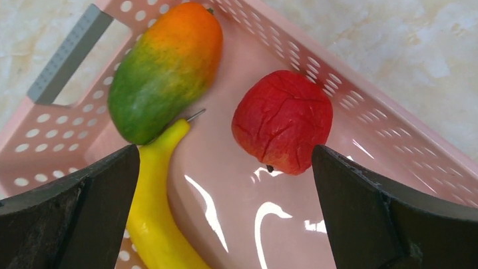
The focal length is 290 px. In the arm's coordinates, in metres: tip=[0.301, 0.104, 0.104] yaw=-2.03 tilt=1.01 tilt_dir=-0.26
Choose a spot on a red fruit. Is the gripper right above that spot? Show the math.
Red fruit: pixel (283, 116)
Spot straight below the gripper: (242, 149)
Gap right in the picture ≈ 0.027 m
Gap up in the picture ≈ 0.020 m
Picture right, in the arm's axes = (cos(yaw), sin(yaw)) = (cos(-2.03), sin(-2.03)) = (-0.443, -0.896)
Picture up, in the arm's axes = (-sin(yaw), cos(yaw)) = (0.896, -0.443)
Move = gap right · picture right + gap up · picture up = 0.027 · (-0.443, -0.896) + 0.020 · (0.896, -0.443) = (0.006, -0.033) m
New position = tip + move = (0.301, 0.104) + (0.006, -0.033) = (0.307, 0.071) m
Length of the move = √(0.006² + (-0.033)²) = 0.034 m
Lined up (within 0.02 m)? 0.034 ≥ 0.02, so no
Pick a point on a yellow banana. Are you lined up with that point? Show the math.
Yellow banana: pixel (165, 249)
Spot straight below the gripper: (242, 149)
Gap right in the picture ≈ -0.065 m
Gap up in the picture ≈ -0.074 m
Picture right, in the arm's axes = (cos(yaw), sin(yaw)) = (cos(-2.03), sin(-2.03)) = (-0.443, -0.896)
Picture up, in the arm's axes = (-sin(yaw), cos(yaw)) = (0.896, -0.443)
Move = gap right · picture right + gap up · picture up = -0.065 · (-0.443, -0.896) + (-0.074) · (0.896, -0.443) = (-0.038, 0.091) m
New position = tip + move = (0.301, 0.104) + (-0.038, 0.091) = (0.263, 0.195) m
Length of the move = √((-0.038)² + 0.091²) = 0.099 m
Lined up (within 0.02 m)? 0.099 ≥ 0.02, so no
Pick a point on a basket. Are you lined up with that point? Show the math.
Basket: pixel (247, 210)
Spot straight below the gripper: (242, 149)
Gap right in the picture ≈ -0.011 m
Gap up in the picture ≈ -0.050 m
Picture right, in the arm's axes = (cos(yaw), sin(yaw)) = (cos(-2.03), sin(-2.03)) = (-0.443, -0.896)
Picture up, in the arm's axes = (-sin(yaw), cos(yaw)) = (0.896, -0.443)
Move = gap right · picture right + gap up · picture up = -0.011 · (-0.443, -0.896) + (-0.050) · (0.896, -0.443) = (-0.040, 0.032) m
New position = tip + move = (0.301, 0.104) + (-0.040, 0.032) = (0.261, 0.136) m
Length of the move = √((-0.040)² + 0.032²) = 0.051 m
Lined up (within 0.02 m)? 0.051 ≥ 0.02, so no
